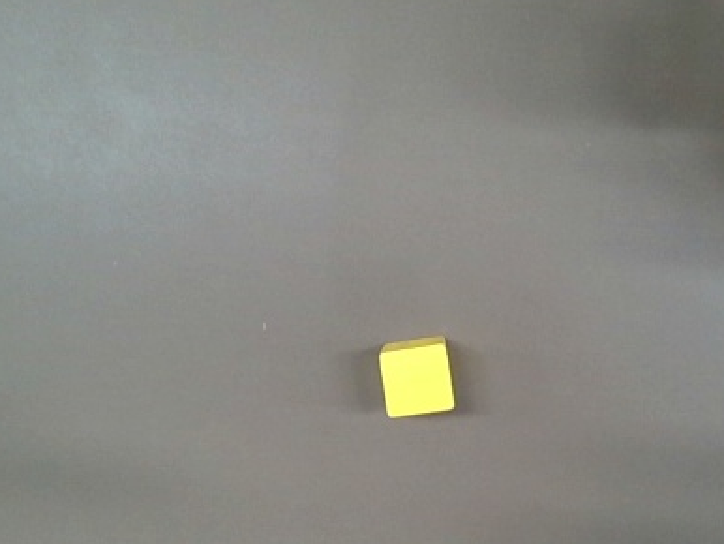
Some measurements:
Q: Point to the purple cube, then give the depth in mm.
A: No purple cube in view, so I can't say.
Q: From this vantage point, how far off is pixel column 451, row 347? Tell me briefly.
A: 572 mm or so.
